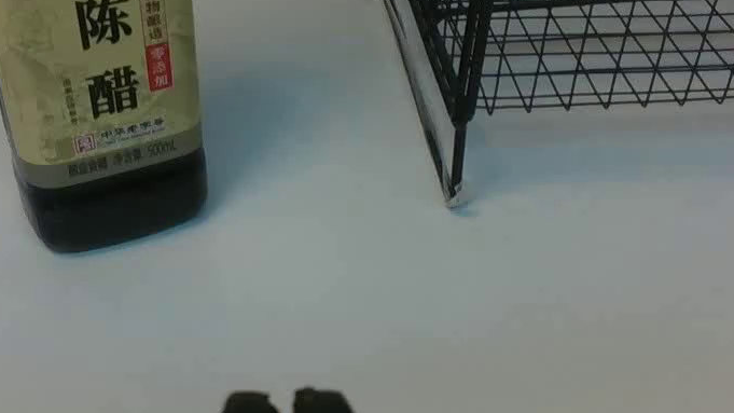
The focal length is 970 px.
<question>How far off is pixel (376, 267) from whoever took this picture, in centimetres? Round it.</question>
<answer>36 cm, roughly.</answer>
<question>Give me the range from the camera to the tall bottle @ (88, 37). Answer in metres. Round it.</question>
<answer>About 0.30 m from the camera.</answer>
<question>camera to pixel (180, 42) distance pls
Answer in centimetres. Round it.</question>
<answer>The camera is 32 cm from pixel (180, 42).</answer>
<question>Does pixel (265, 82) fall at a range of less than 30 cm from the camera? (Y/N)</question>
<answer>N</answer>
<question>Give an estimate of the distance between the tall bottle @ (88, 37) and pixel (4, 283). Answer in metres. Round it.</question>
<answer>Approximately 0.10 m.</answer>
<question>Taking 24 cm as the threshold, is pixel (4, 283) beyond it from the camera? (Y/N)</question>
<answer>Y</answer>
